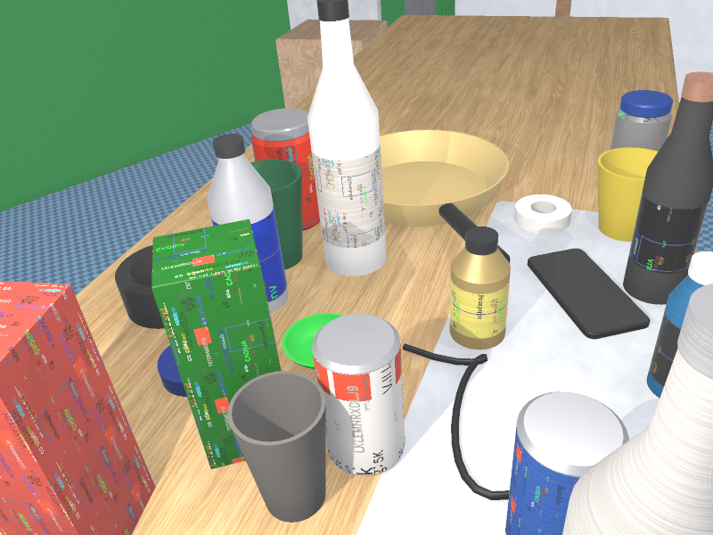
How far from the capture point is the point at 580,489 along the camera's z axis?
0.264 m

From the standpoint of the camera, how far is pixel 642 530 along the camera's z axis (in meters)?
0.227

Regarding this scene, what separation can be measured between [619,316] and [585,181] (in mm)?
314

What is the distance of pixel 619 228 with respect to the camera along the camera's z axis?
29.39 inches

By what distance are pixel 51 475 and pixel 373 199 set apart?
42.4 centimetres

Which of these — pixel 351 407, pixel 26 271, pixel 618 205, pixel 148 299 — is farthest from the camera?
pixel 26 271

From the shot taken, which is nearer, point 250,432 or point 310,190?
point 250,432

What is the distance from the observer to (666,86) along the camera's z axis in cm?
116.5

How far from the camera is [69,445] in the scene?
1.315 ft

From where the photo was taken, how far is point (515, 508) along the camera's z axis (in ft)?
1.358

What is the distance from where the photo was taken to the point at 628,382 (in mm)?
569

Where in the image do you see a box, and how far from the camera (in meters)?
(214, 323), 0.444 meters

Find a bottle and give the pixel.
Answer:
(479, 291)

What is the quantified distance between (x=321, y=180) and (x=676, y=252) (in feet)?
1.213

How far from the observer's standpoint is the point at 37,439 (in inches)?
14.59

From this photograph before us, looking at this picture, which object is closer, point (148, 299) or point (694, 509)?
point (694, 509)

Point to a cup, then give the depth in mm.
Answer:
(290, 460), 426 mm

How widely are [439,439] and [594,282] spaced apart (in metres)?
0.273

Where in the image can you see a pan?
[438, 177]

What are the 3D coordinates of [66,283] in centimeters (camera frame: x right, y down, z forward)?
(-109.0, 5.9, 234.0)

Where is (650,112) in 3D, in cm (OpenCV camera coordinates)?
(35.0, -18.4, 74.2)
